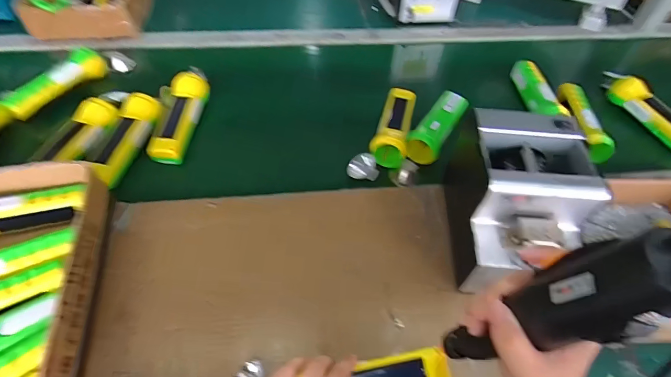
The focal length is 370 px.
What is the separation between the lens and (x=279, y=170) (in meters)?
0.58

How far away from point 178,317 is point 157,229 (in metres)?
0.12

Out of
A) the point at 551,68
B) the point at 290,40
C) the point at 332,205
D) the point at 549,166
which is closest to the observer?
the point at 549,166

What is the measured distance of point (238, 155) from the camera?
0.58m

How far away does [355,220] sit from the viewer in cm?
54.8

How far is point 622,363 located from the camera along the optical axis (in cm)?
38.6

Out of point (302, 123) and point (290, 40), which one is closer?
point (302, 123)

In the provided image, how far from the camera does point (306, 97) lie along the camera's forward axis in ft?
1.88

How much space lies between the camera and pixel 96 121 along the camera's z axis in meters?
0.57

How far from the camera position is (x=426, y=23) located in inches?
33.10

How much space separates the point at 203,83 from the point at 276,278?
0.36 metres

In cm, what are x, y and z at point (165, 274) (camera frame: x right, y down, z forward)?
(-22.1, 11.2, 48.1)

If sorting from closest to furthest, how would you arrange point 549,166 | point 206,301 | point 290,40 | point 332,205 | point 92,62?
point 549,166, point 206,301, point 332,205, point 92,62, point 290,40

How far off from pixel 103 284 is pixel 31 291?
0.07 m

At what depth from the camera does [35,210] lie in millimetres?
457

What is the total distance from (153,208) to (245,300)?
17.5 cm

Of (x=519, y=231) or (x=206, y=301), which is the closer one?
(x=519, y=231)

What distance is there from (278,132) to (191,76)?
0.20 m

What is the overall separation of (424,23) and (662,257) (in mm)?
795

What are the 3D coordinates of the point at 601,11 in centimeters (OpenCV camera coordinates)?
(59.6, -39.7, 81.6)

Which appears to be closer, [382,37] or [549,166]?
[549,166]

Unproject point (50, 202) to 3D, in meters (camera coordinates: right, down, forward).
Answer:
(-0.353, 0.018, 0.461)

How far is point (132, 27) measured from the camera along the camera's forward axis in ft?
2.54
